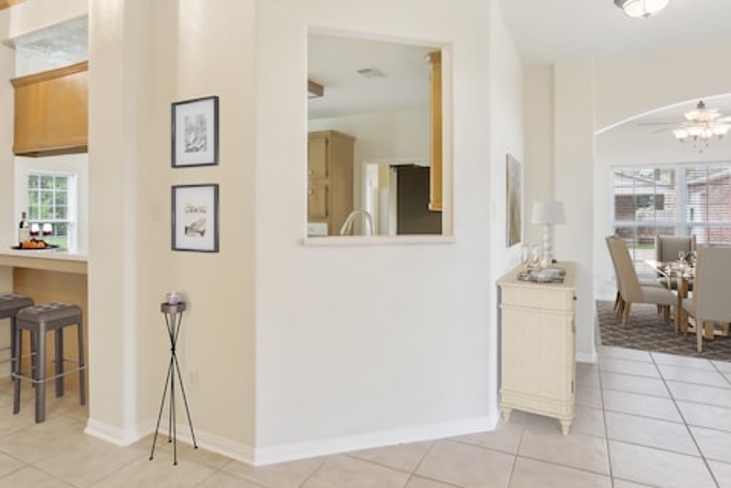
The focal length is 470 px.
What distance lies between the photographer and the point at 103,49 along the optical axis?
2.64 m

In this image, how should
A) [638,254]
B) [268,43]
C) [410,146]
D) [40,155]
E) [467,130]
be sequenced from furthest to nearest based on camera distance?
[638,254] > [410,146] > [40,155] > [467,130] > [268,43]

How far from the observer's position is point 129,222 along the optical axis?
2642mm

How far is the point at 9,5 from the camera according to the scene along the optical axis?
3.40 metres

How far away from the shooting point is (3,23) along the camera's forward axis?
3447 mm

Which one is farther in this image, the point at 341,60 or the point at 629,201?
the point at 629,201

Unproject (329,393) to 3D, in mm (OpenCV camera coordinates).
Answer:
(-208, 837, 2672)

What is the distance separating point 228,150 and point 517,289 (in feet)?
6.47

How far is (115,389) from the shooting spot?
106 inches

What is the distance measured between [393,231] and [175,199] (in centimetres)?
336

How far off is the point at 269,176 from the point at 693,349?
4.58 meters

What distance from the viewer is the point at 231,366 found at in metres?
2.60

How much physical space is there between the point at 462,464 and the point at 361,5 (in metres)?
2.59

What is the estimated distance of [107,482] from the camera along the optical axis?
230 centimetres

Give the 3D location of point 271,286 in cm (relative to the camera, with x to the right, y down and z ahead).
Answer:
(-51, 23, 252)

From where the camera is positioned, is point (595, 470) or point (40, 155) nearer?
point (595, 470)

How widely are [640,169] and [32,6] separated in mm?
8038

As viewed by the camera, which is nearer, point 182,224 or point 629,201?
point 182,224

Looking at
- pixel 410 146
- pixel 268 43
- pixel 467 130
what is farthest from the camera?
pixel 410 146

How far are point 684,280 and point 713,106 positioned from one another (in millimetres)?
2744

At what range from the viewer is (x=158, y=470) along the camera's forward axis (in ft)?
7.99

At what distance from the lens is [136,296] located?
2.71 meters

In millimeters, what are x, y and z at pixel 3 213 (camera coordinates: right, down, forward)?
(-2906, -247, 3615)
